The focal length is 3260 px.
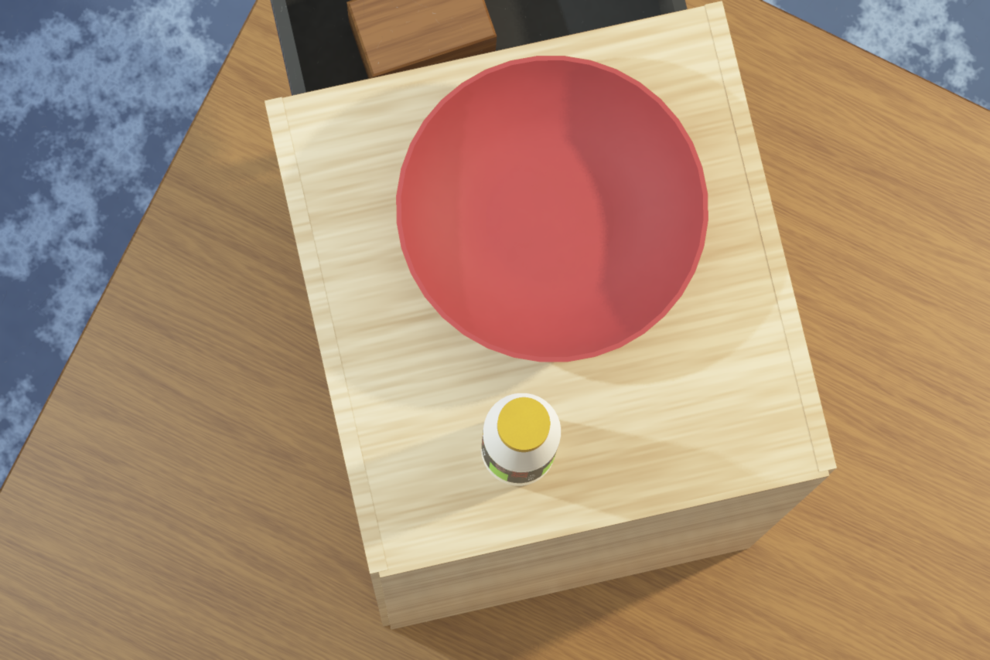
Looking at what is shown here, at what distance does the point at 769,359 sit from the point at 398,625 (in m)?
0.54

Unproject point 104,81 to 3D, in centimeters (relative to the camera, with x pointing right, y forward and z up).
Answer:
(-37.5, 312.2, 23.8)

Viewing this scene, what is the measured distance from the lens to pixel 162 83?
312.3 centimetres

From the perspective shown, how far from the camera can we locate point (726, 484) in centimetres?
195.4

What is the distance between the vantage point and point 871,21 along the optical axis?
3.15m

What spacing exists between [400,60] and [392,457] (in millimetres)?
258

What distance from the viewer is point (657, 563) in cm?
238.3

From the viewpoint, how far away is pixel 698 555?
2.40 m

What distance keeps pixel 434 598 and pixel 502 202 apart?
361 millimetres

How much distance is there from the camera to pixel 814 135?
2.50 m

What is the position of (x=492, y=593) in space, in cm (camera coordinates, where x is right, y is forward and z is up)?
(-0.2, 229.8, -18.6)

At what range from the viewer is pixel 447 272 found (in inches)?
76.89

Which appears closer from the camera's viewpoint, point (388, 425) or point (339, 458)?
point (388, 425)

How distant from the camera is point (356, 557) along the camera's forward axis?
96.28 inches

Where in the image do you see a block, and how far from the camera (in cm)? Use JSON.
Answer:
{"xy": [418, 32], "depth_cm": 203.7}

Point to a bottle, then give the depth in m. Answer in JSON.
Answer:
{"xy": [520, 439], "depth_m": 1.831}

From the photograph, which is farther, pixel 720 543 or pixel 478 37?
pixel 720 543

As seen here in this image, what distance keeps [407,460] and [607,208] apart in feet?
0.64

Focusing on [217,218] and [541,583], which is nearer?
[541,583]
